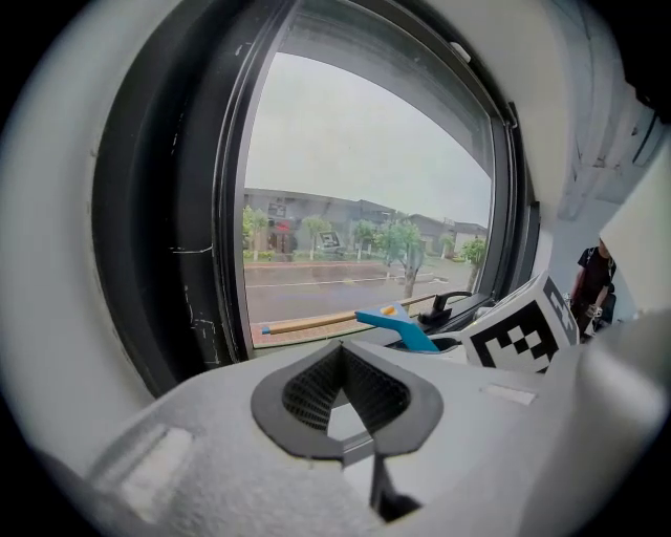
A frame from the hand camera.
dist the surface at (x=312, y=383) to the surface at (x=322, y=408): 2.7 cm
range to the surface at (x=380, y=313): 21.9 cm
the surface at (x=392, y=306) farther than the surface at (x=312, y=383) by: 16.3 cm
